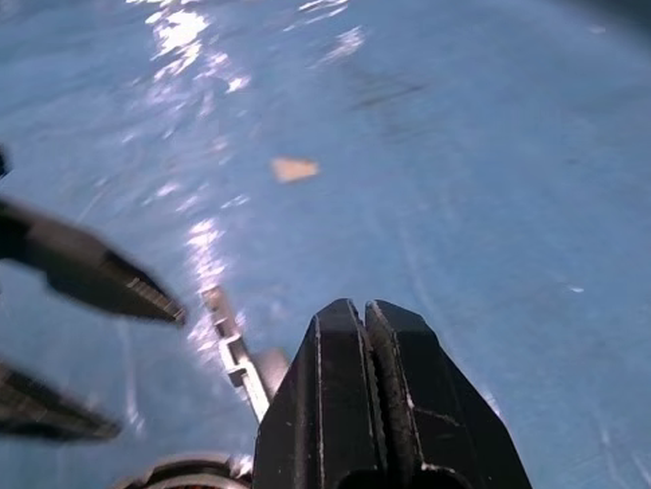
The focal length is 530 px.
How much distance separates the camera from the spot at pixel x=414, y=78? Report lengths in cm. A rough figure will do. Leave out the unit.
40
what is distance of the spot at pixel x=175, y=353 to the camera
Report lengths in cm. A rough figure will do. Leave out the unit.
25
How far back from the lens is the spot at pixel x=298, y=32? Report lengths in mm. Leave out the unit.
484
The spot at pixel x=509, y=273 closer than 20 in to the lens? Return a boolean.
true
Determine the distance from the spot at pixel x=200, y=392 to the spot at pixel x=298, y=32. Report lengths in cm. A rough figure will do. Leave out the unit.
36
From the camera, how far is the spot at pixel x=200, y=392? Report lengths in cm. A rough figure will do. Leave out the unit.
24
